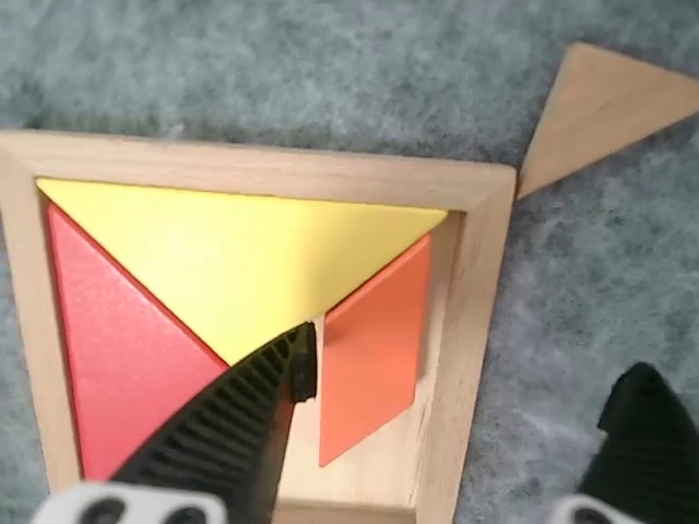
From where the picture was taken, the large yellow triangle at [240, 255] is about 12.2 cm away.
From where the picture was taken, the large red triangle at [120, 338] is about 13.2 cm away.
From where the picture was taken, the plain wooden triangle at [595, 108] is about 10.8 cm away.
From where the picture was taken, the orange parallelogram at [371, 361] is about 13.1 cm away.
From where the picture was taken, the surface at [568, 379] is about 14.2 cm away.
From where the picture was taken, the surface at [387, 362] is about 13.1 cm away.
